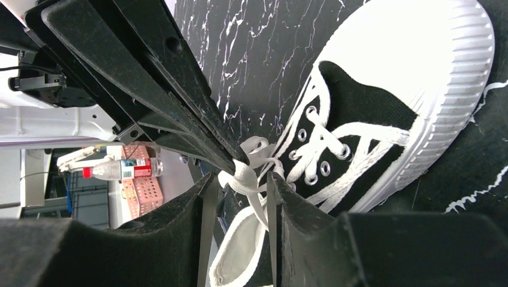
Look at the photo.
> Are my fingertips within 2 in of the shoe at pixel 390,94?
No.
